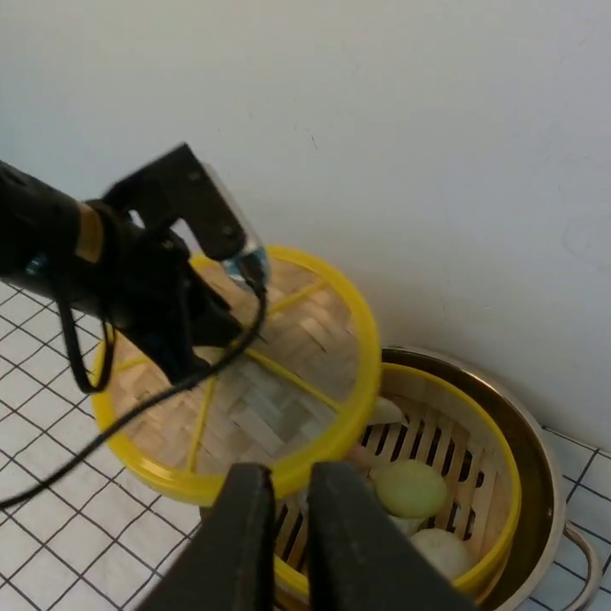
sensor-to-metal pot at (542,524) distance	22.3 inches.
